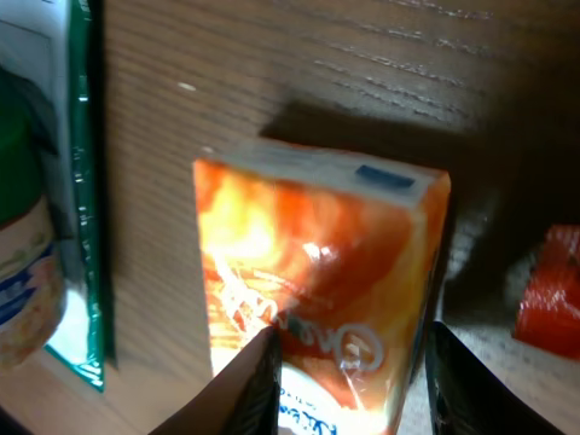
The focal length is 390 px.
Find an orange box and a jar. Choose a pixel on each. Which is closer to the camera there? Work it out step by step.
Orange box: at (322, 218), depth ~ 7.5 cm
Jar: at (13, 279), depth ~ 12.3 cm
Comparison: 7.5 < 12.3
Answer: orange box
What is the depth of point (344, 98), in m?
0.09
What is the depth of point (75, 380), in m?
0.23
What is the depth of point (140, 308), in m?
0.16
